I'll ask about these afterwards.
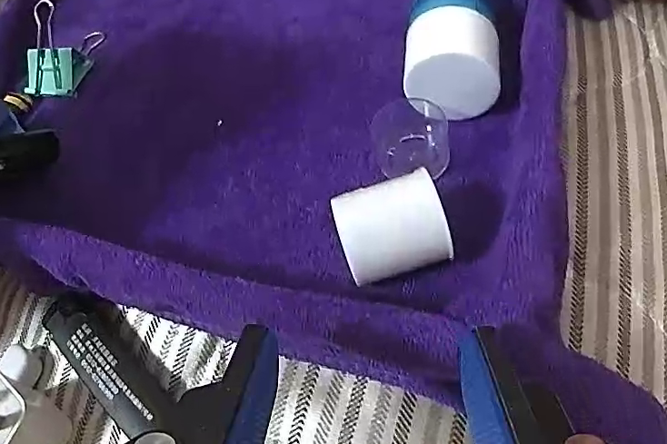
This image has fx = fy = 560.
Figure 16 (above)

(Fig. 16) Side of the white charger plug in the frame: left.
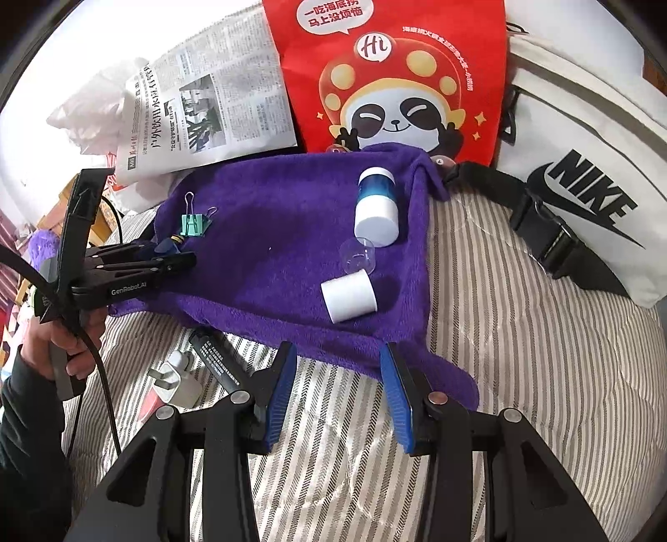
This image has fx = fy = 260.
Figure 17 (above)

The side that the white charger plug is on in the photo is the left.
